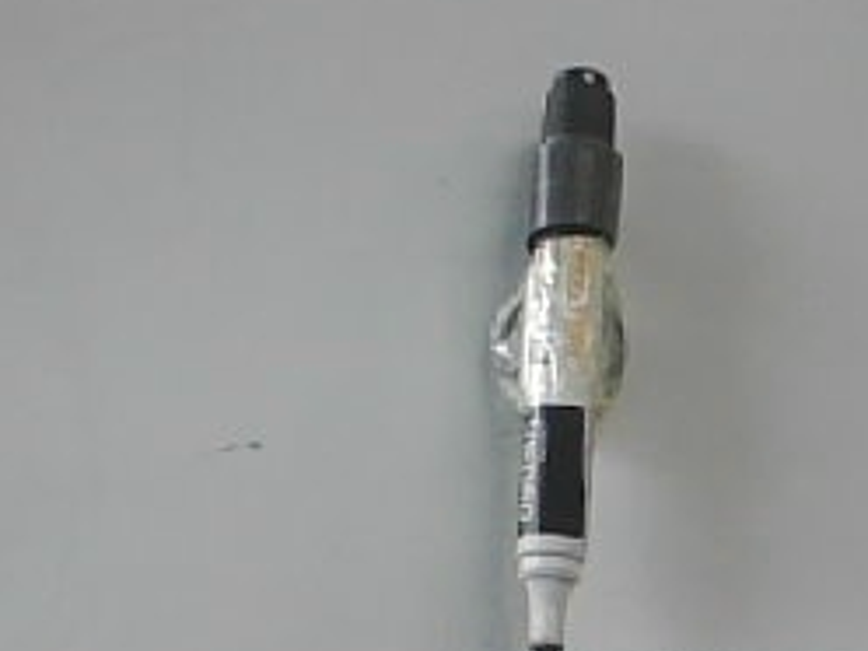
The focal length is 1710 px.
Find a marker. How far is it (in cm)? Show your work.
Location: (561, 320)
Opposite edges: (561, 75), (561, 649)
Span in pixels = 649 − 75 = 574 px
Actual span ≈ 12.7 cm
Distance from the camera = focal length × actual span ÷ span in pixels = 1710 × 12.7 ÷ 574 = 37.8 cm
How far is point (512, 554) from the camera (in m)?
0.377
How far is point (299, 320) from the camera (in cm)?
38.5
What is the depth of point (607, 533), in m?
0.379
